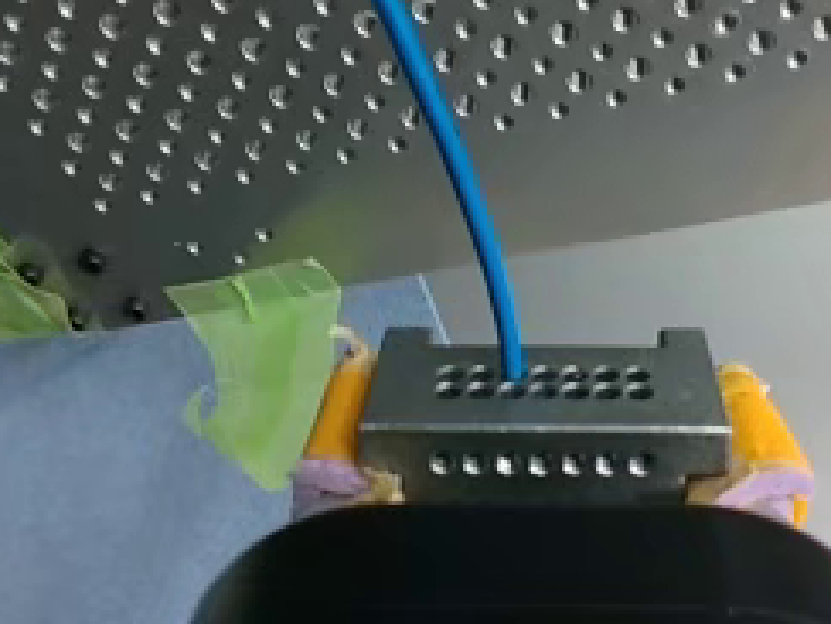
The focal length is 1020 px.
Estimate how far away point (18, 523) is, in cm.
58.1
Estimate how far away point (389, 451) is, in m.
0.112
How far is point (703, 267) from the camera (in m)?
0.435
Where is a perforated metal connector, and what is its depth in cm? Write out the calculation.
Position in the image: (590, 434)
Edges: (366, 417), (723, 417)
Size in the image = 723 - 366 = 357 px
Real size ≈ 3.9 cm
Distance from the camera = focal length * real size / size in the image = 1020 * 3.9 / 357 = 11.1 cm
